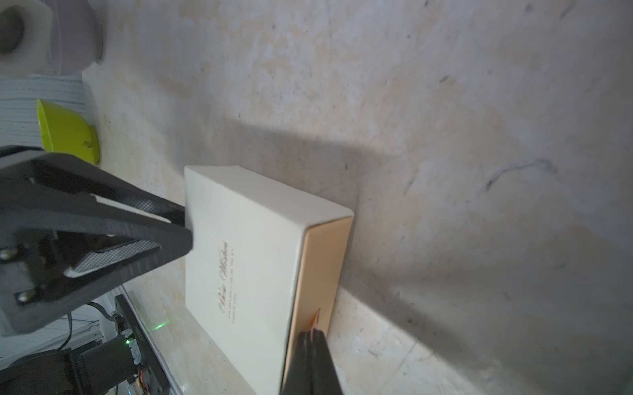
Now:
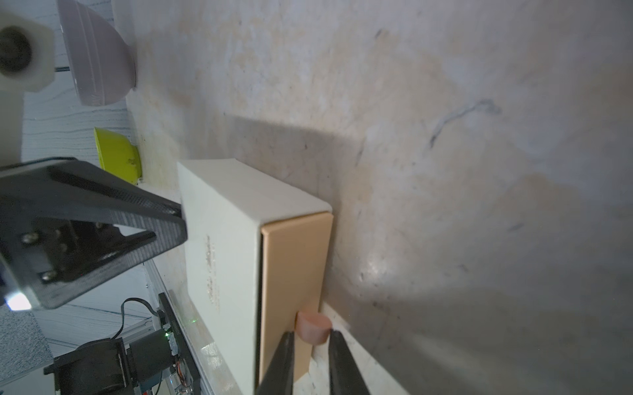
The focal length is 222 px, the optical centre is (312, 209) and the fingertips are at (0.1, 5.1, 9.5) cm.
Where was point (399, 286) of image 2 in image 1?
[438, 306]
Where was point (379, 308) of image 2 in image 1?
[414, 325]
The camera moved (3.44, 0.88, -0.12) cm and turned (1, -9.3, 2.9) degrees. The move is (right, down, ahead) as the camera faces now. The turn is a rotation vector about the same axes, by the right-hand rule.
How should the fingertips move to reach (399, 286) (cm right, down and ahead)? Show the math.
Match in image 1: (438, 306)
Lens distortion: small
Corrected for the turn = (438, 306) rotated by (-1, 9.3, -2.9) degrees = (498, 314)
Parallax in x = 498 - 399 = 99 px
Pixels from centre = 498 - 312 = 186 px
Depth = (focal length * move right - pixels from centre * move ahead) / parallax = (222 * 3.44 - 186 * (-0.12)) / 99 = (763.68 - (-22.32)) / 99 = 786 / 99 = 7.9 cm
Right of the camera ~ 3.1 cm
Down from the camera ~ 2.6 cm
From the fingertips = (right, down, depth) - fingertips = (3.1, 2.6, 7.9) - (0.1, 5.1, 9.5) = (3.0, -2.5, -1.6) cm
Would the fingertips close on that exact spot? no
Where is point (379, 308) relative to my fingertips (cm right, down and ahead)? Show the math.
Match in image 1: (414, 325)
Lens distortion: small
Corrected for the turn = (414, 325) rotated by (-1, 9.3, -2.9) degrees = (470, 335)
Parallax in x = 470 - 379 = 91 px
Pixels from centre = 470 - 312 = 158 px
Depth = (focal length * move right - pixels from centre * move ahead) / parallax = (222 * 3.44 - 158 * (-0.12)) / 91 = (763.68 - (-18.96)) / 91 = 782.64 / 91 = 8.6 cm
Right of the camera ~ 2.6 cm
Down from the camera ~ 3.6 cm
From the fingertips = (right, down, depth) - fingertips = (2.6, 3.6, 8.6) - (0.1, 5.1, 9.5) = (2.5, -1.5, -0.9) cm
Would the fingertips close on that exact spot? maybe
